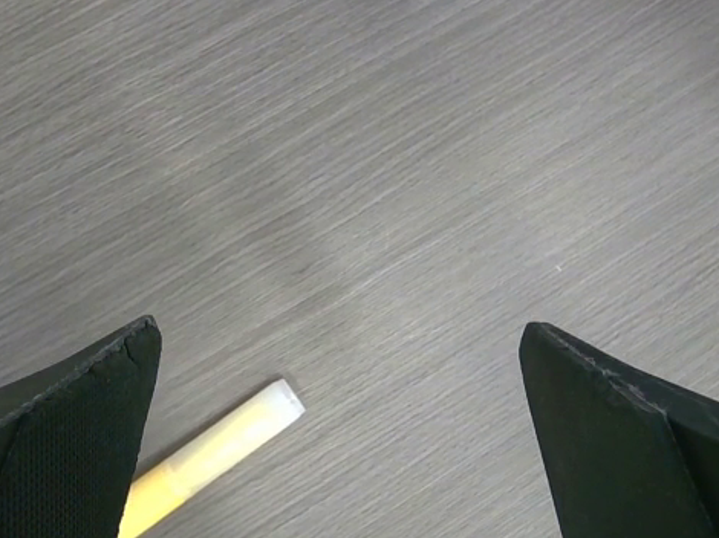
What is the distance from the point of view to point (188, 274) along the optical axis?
0.32 metres

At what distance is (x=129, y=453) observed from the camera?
0.424 feet

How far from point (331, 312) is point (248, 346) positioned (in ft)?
0.16

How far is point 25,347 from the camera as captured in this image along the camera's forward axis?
31.1cm

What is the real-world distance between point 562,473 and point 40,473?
3.81 inches

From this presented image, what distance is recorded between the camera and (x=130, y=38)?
0.31m

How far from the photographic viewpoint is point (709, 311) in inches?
14.31

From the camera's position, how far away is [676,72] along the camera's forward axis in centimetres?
35.3

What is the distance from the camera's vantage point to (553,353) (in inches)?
5.08

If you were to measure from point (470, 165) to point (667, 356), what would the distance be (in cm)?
16.8

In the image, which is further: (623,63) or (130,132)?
(623,63)

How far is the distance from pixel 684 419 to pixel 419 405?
263 millimetres

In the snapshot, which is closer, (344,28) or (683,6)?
(344,28)

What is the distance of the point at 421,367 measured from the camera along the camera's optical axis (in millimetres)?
340

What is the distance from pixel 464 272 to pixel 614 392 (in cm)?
24.2

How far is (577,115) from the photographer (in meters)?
0.35

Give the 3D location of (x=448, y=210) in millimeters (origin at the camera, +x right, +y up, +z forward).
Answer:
(50, 33, 338)

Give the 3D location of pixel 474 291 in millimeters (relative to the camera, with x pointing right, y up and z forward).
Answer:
(66, -13, 343)

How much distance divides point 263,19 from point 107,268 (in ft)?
0.51

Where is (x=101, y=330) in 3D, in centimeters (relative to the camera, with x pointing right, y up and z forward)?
(-13.6, -3.3, 31.6)

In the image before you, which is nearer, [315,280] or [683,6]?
[315,280]
